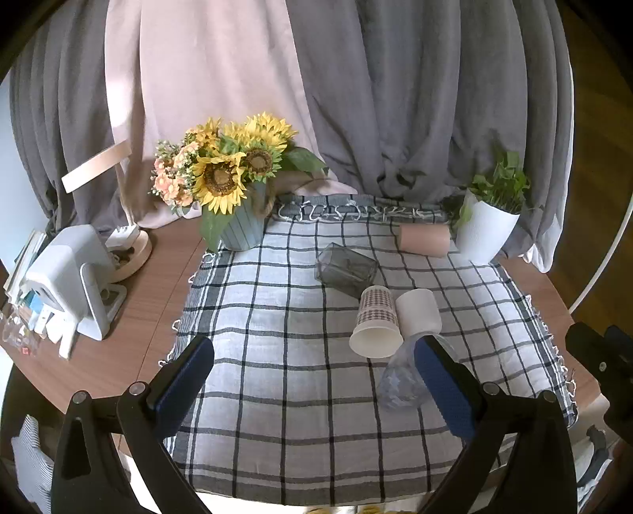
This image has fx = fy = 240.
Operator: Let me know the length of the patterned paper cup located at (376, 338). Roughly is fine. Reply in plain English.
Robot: The maximum extent of the patterned paper cup located at (376, 338) is roughly 0.10 meters.
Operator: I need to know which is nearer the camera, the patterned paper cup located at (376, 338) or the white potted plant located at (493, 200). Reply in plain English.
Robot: Of the patterned paper cup located at (376, 338) and the white potted plant located at (493, 200), the camera is closer to the patterned paper cup.
